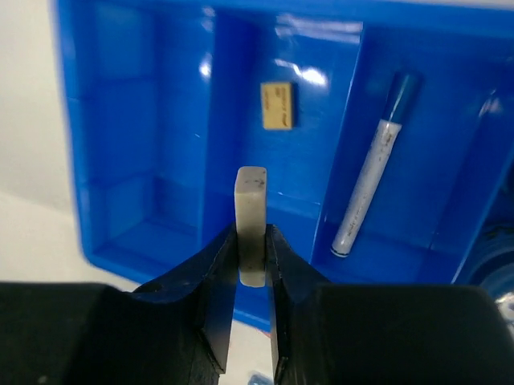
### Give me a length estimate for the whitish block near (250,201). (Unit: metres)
Roughly 0.055 metres.

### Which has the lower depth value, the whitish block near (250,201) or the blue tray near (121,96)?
The whitish block.

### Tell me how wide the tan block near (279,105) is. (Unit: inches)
Roughly 0.9 inches.

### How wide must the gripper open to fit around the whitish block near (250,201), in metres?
Roughly 0.012 metres.

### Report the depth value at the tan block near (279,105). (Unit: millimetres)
Roughly 222 millimetres.

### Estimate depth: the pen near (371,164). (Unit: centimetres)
Roughly 21.4 centimetres.

